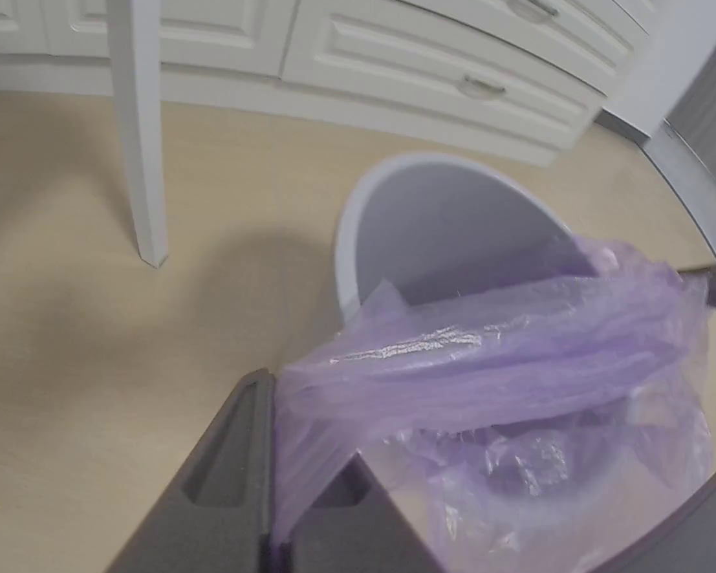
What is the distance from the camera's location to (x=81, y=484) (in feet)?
0.732

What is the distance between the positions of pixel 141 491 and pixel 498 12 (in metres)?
0.804

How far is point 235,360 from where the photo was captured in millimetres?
341

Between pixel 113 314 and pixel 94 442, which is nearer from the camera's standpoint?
pixel 94 442

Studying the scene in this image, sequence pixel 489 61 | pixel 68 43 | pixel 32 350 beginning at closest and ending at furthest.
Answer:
pixel 32 350, pixel 68 43, pixel 489 61

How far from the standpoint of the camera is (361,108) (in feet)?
1.932

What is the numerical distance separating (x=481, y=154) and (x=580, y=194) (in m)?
0.389

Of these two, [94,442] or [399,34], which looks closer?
[94,442]

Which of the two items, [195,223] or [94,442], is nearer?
[94,442]

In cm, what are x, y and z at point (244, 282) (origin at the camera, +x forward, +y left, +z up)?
(38.5, 13.3, 0.1)

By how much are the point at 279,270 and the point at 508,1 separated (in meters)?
0.577

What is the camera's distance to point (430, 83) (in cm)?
56.3

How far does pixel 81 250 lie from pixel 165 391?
19.5 centimetres

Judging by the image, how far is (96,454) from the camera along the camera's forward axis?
0.240 metres

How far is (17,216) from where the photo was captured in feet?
0.902

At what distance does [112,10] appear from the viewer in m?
0.112

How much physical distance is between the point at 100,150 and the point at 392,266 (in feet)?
1.465

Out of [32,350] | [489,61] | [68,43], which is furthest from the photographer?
[489,61]

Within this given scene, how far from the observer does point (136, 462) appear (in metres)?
0.256

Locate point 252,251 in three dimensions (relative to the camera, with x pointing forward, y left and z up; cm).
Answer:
(40.9, 13.2, 4.2)

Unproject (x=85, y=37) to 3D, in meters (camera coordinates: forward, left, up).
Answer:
(0.301, 0.403, 0.368)

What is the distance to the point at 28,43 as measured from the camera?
0.864ft

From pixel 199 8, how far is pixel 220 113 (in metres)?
0.193
